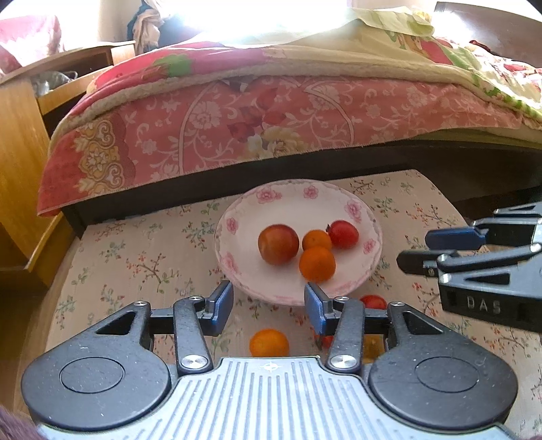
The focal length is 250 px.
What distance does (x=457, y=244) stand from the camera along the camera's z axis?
15.7 cm

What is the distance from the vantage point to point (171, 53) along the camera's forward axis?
0.878 feet

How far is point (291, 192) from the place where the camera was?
13.02 inches

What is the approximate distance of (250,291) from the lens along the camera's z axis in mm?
221

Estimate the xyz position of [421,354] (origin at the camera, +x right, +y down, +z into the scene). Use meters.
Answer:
(0.041, 0.034, 0.053)

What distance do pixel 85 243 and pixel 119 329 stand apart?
33.3cm

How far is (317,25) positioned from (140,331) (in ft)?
1.430

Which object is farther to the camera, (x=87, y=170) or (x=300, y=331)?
(x=87, y=170)

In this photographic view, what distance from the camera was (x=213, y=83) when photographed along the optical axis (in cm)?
29.1

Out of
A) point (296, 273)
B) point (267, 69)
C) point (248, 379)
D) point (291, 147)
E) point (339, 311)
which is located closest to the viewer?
point (248, 379)

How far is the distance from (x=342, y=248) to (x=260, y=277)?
98mm

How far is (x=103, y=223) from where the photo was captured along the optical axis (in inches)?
13.54

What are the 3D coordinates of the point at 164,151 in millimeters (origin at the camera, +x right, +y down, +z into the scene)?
(-145, -107, 317)

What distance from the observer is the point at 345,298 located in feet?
0.357

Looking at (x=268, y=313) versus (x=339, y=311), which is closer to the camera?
(x=339, y=311)

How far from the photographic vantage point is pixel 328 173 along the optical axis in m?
0.372

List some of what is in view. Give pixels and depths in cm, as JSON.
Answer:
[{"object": "loose orange", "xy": [269, 343], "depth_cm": 18.7}, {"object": "flowered plate", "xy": [352, 206], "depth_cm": 29.7}, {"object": "floral cloth", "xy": [136, 257], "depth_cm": 29.5}, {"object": "large red-brown fruit", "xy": [278, 244], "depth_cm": 25.1}, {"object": "small red fruit", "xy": [344, 234], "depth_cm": 26.3}, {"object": "loose red fruit", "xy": [373, 301], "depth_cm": 21.1}]

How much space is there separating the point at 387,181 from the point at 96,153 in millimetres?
446
